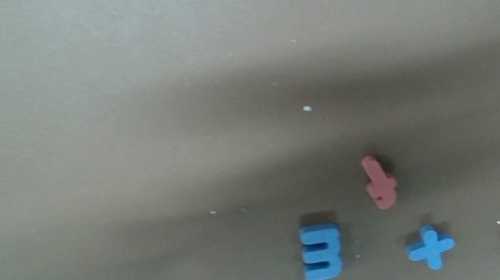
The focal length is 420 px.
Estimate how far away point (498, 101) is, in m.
0.24
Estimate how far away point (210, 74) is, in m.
0.23
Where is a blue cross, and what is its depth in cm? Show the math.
Position in the image: (434, 242)
Edges: (422, 260), (438, 232)
Apparent size = √((438 - 422)² + (260 - 232)²) = 32 px
Actual size ≈ 2.1 cm
Depth = focal length × actual size / apparent size = 420 × 2.1 / 32 = 27.6 cm
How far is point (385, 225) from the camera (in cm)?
26.6
